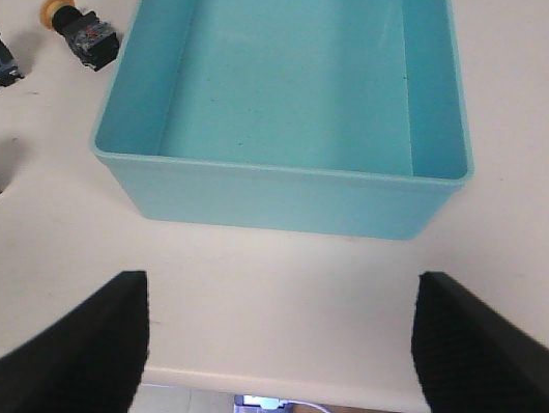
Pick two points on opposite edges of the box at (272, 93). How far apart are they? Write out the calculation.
Actual size ≈ 23.8 cm
Endpoints: (109, 93), (460, 93)
Size in the image = 460 - 109 = 351 px
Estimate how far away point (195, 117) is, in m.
0.452
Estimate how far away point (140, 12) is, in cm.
38.3
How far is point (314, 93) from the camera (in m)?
0.469
